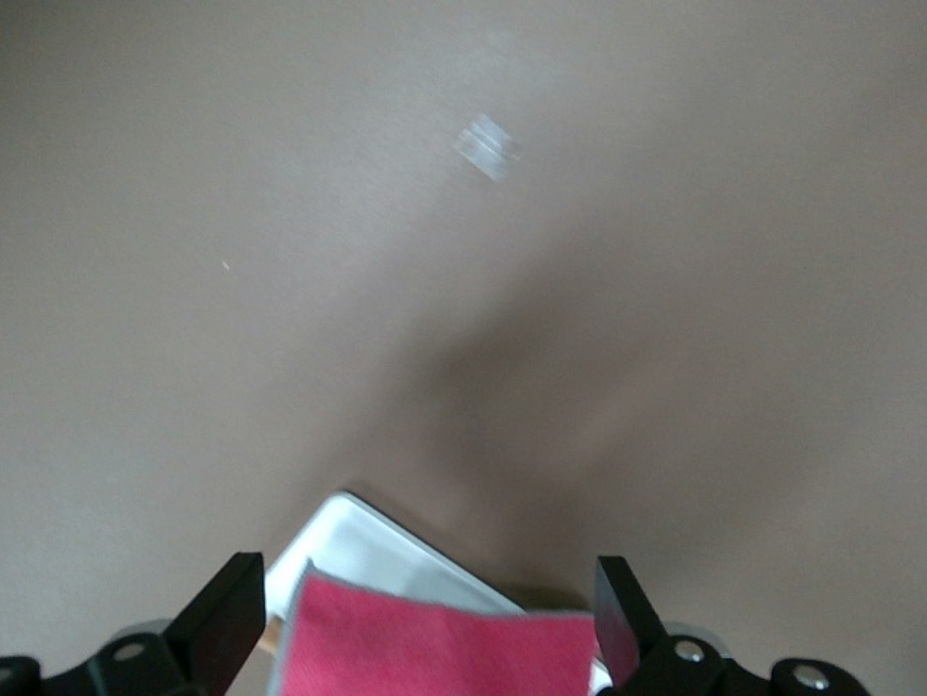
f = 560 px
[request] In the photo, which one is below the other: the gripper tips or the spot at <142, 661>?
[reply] The spot at <142, 661>
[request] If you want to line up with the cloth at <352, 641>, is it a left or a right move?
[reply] Left
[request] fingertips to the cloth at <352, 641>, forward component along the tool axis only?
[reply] 0.110 m
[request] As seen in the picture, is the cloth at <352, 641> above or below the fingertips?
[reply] Below
